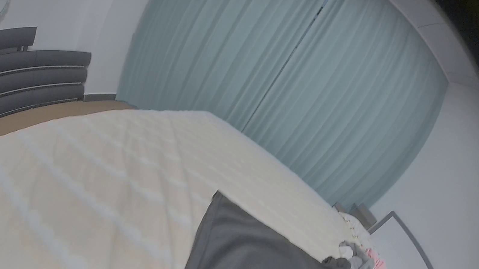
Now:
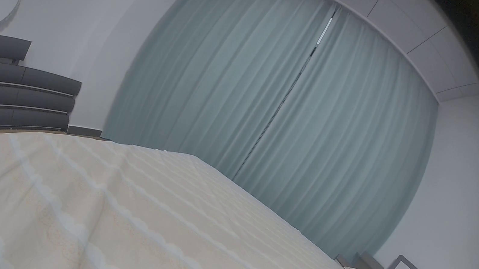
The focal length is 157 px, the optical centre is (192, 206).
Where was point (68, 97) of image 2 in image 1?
[80, 69]
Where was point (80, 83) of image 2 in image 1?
[89, 54]
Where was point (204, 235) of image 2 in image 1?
[224, 164]
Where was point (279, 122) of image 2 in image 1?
[284, 79]
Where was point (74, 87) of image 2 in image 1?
[84, 58]
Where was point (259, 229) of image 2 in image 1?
[259, 166]
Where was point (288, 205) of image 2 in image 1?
[292, 154]
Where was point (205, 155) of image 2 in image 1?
[217, 109]
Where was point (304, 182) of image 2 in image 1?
[306, 133]
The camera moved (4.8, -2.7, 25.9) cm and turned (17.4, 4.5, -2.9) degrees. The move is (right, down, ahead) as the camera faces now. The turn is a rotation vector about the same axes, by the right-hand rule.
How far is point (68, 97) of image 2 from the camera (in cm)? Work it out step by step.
In image 1: (80, 69)
Lens distortion: too large to triangulate
Depth by eye ≈ 109.3 cm
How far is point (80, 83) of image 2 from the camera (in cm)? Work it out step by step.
In image 1: (89, 54)
Lens distortion: too large to triangulate
Depth by eye ≈ 110.2 cm
